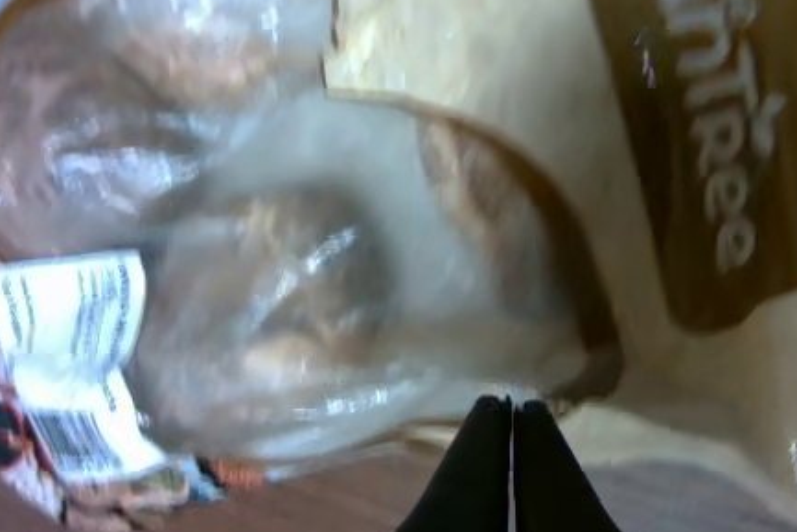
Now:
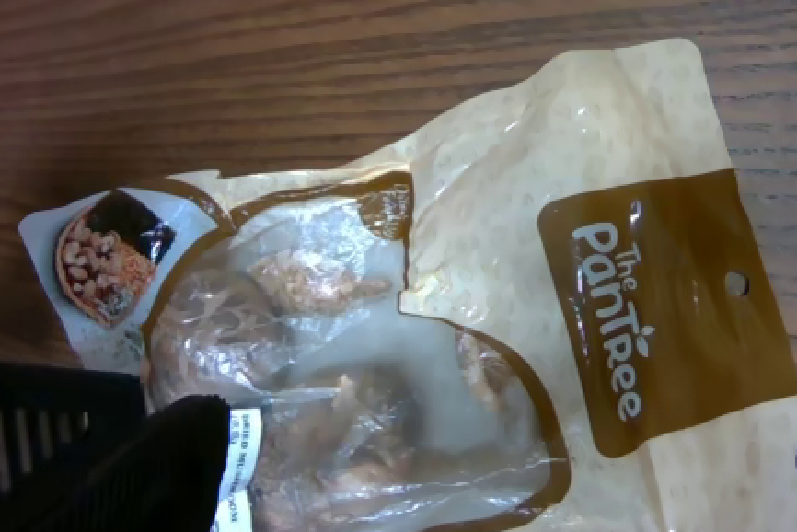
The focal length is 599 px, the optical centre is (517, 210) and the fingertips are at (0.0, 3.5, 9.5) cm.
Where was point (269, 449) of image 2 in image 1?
[158, 311]
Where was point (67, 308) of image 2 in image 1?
out of view
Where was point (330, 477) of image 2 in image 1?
[231, 356]
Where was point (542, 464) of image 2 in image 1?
[570, 339]
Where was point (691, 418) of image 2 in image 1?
out of view
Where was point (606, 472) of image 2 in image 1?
[688, 356]
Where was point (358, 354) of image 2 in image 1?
[279, 166]
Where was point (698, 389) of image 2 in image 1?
out of view
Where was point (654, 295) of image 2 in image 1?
[791, 30]
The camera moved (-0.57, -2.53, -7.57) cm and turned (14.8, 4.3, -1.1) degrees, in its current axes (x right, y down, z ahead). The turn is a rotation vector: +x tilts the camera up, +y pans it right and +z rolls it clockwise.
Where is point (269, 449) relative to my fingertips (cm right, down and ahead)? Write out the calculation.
Same point in image 1: (158, 311)
Lens distortion: small
Without the rotation = (158, 311) rotated by (-14.8, -4.3, 1.1) degrees = (56, 483)
Shift in x = 56 - 269 = -213 px
Pixels from centre = 56 - 517 = -461 px
Depth = (focal length × move right - pixels from centre × move ahead) / shift = (599 × (-0.57) - (-461) × (-7.57)) / (-213) = (-341.43 - 3489.77) / (-213) = -3831.2 / (-213) = 18.0 cm
Right of the camera = (x - centre x) × depth / focal length = (269 - 517) × 18.0 / 599 = -7.5 cm
Down from the camera = (y - centre y) × depth / focal length = (449 - 210) × 18.0 / 599 = 7.2 cm
Offset = (right, down, depth) - fingertips = (-7.5, 7.2, 18.0) - (0.0, 3.5, 9.5) = (-7.5, 3.7, 8.5) cm
Between the fingers? no
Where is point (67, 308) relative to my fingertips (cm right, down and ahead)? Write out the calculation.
Same point in image 1: out of view, so can't triangulate
Depth by eye ≈ 19.1 cm
Right of the camera ≈ -14.5 cm
Down from the camera ≈ 3.1 cm
Offset = (right, down, depth) - fingertips = (-14.5, 3.1, 19.1) - (0.0, 3.5, 9.5) = (-14.5, -0.4, 9.6) cm
Between the fingers? no
